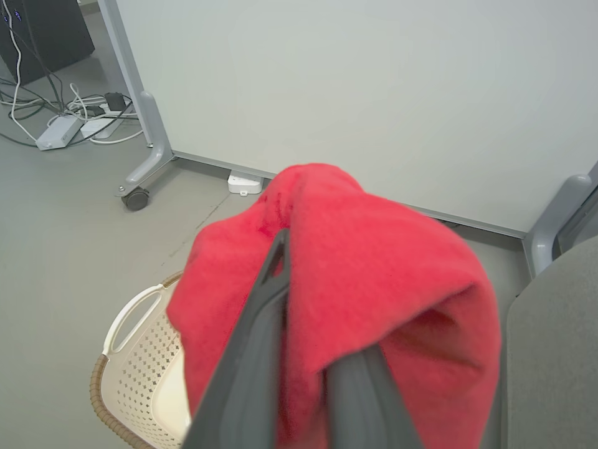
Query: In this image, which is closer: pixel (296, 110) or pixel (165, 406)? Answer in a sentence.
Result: Pretty sure it's pixel (165, 406).
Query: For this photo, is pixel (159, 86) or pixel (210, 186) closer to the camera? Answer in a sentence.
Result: Pixel (159, 86) is closest.
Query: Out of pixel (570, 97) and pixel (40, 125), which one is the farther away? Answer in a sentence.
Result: Pixel (40, 125) is the farther one.
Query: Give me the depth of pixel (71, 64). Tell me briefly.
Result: 159.7 centimetres from the camera.
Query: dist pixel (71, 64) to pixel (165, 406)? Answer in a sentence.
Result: That's roughly 190.2 centimetres.
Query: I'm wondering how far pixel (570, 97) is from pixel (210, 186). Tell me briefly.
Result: Close to 80.6 centimetres.
